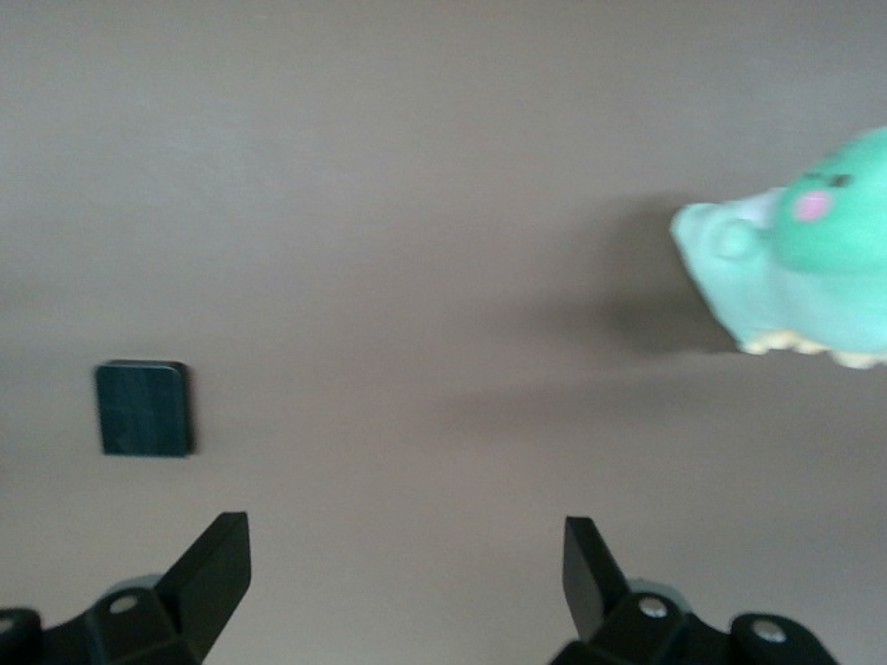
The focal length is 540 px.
Q1. From the jaws, how far left or right is the toy near (786, 263) (cm)?
A1. right by 21.2

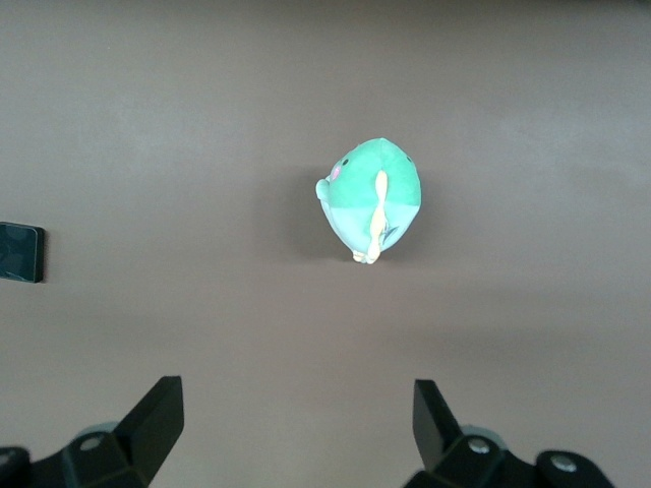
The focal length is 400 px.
Q2. From the jaws, how far left or right is the green plush (cm)?
A2. right by 5.6

